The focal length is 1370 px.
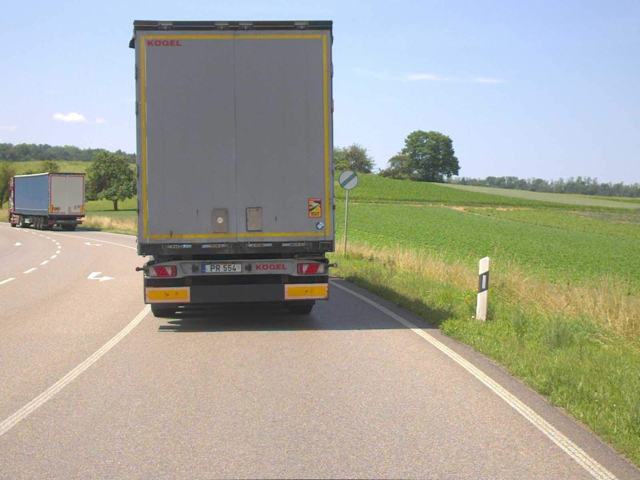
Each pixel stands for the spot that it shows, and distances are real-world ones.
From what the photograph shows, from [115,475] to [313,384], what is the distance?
14.4ft

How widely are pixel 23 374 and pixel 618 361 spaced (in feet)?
19.2

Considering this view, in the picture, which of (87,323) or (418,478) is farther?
(87,323)

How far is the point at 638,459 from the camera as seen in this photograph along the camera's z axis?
8.72 metres

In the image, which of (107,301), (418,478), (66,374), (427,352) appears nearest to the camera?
(418,478)

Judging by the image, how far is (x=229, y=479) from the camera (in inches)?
312

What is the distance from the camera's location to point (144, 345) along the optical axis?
16032 mm

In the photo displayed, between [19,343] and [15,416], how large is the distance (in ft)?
19.7

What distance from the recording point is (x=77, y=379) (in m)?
12.7

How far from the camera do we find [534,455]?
8.77 meters

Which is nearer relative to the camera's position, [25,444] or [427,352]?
[25,444]

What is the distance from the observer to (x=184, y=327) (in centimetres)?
1822

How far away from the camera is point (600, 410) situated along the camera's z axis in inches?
418

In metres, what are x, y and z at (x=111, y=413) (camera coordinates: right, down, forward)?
(-1.61, 1.33, 10.58)

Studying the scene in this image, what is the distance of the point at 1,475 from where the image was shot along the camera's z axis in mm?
8065

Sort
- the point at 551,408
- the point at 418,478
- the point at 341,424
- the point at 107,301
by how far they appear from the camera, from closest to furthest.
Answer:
the point at 418,478
the point at 341,424
the point at 551,408
the point at 107,301

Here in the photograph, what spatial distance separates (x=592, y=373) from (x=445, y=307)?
8.31 metres

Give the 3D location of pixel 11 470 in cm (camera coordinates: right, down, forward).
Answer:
(-186, 138, 826)

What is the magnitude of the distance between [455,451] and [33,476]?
8.94 ft

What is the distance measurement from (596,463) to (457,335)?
8.41 metres

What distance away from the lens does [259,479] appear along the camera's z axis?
804 centimetres

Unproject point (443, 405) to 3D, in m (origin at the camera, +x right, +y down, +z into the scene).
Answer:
(0.99, 1.33, 11.08)

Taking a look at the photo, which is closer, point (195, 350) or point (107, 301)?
point (195, 350)
